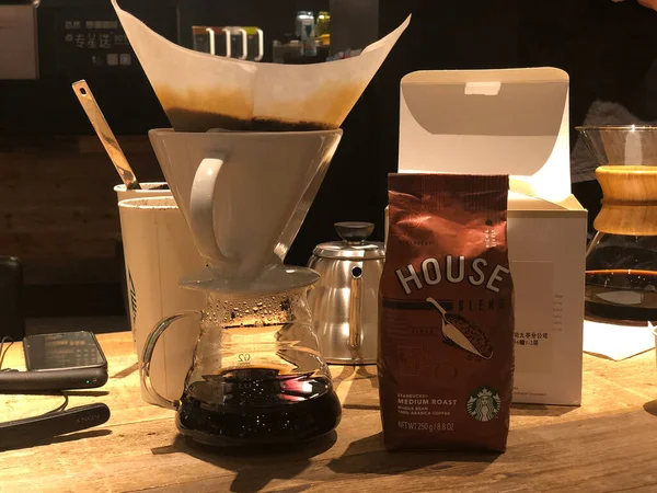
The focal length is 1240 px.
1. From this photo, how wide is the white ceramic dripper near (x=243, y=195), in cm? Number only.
10.3
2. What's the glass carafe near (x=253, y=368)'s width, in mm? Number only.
132
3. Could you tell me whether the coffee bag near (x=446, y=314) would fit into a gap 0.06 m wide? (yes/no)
No.
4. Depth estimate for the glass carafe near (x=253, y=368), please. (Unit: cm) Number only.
84.6
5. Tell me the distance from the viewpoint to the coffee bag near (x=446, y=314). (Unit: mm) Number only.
831
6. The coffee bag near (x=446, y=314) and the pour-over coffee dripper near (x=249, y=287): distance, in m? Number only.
0.134
